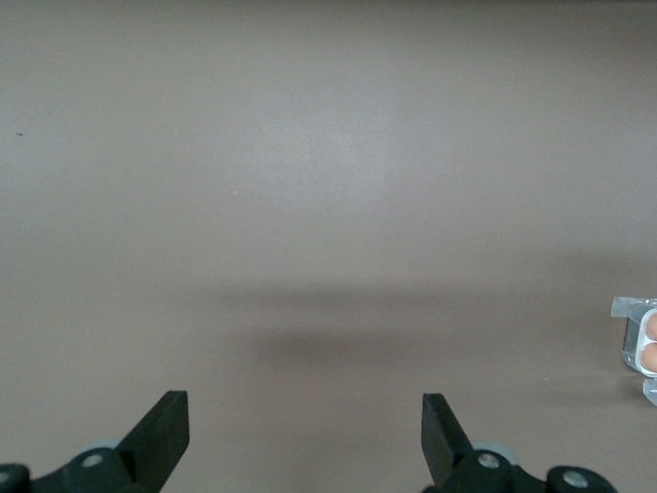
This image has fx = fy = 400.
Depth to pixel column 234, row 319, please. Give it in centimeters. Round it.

59

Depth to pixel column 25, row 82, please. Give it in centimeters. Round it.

55

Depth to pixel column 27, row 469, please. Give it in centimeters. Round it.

10

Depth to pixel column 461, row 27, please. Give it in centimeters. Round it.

54

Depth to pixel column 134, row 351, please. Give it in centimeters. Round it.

59

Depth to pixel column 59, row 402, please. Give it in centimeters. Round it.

60

